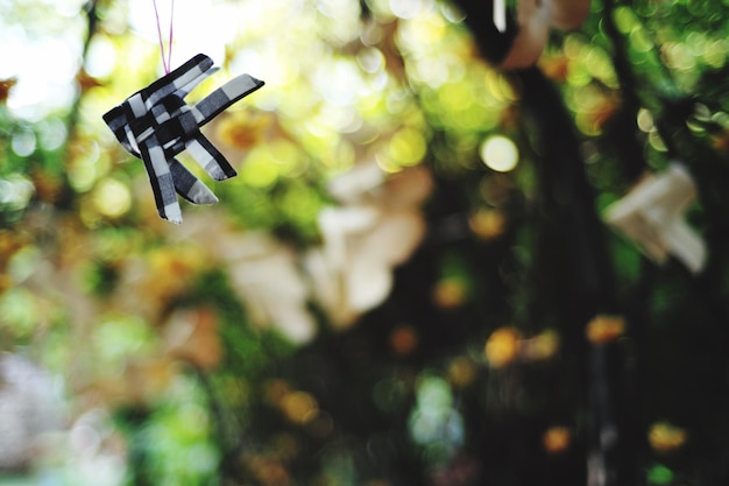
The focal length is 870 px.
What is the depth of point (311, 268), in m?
0.948
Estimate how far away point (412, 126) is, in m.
0.995
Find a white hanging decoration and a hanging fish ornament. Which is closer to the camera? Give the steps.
White hanging decoration: pixel (660, 217), depth ~ 72.3 cm
Hanging fish ornament: pixel (177, 132), depth ~ 53.4 cm
Comparison: 53.4 < 72.3
Answer: hanging fish ornament
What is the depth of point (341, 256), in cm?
89.5
